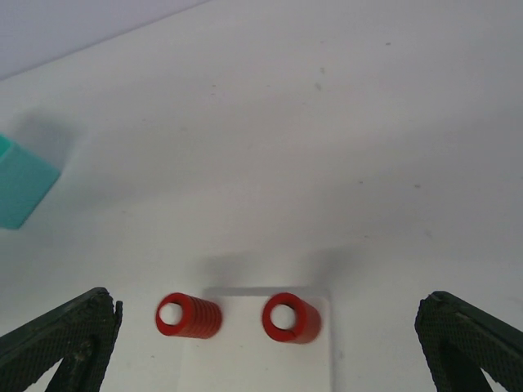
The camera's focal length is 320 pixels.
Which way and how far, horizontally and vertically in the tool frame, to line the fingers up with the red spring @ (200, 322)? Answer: 4.6 cm to the left, 11.3 cm down
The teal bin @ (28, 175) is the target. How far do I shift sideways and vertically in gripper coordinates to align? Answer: 29.6 cm to the left, 8.0 cm down
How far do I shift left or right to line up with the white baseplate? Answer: 1.8 cm to the left
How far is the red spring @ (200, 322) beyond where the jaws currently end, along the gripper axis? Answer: 9.7 cm
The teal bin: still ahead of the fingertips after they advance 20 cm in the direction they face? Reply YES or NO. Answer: YES
